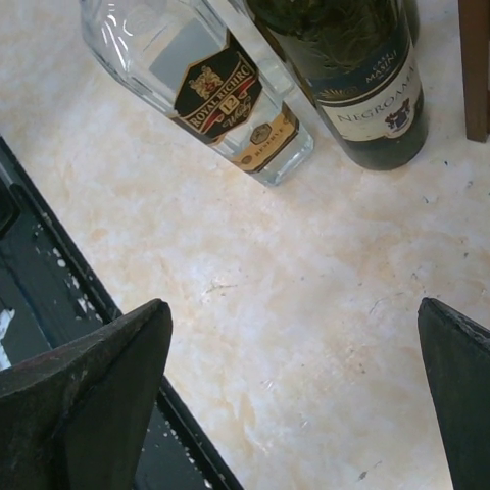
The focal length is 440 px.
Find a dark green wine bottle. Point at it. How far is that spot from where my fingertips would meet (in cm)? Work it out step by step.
Where the fingertips would meet: pixel (294, 309), depth ≈ 14.9 cm
Dark green wine bottle: pixel (343, 38), depth ≈ 21.2 cm
Forward = object depth - fingertip depth = 21.2 - 14.9 = 6.3 cm
Right of the fingertips ≈ 2.2 cm
Down from the fingertips ≈ -12.2 cm
Straight-line distance = sqrt(forward^2 + right^2 + down^2) = sqrt(6.3^2 + 2.2^2 + (-12.2)^2) = 13.9 cm
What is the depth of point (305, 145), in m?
0.388
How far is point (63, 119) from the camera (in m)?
0.532
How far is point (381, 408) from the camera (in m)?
0.333
